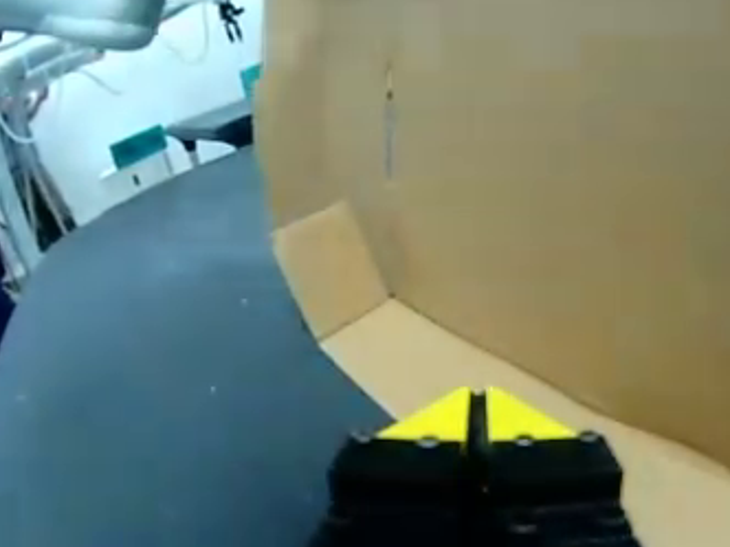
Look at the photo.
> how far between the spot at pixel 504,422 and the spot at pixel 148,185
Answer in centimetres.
roughly 278.3 cm
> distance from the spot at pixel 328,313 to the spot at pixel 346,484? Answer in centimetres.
roughly 11.1 cm
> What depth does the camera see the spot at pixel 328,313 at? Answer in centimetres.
roughly 18.8 cm
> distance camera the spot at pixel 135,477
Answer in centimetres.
roughly 13.7 cm
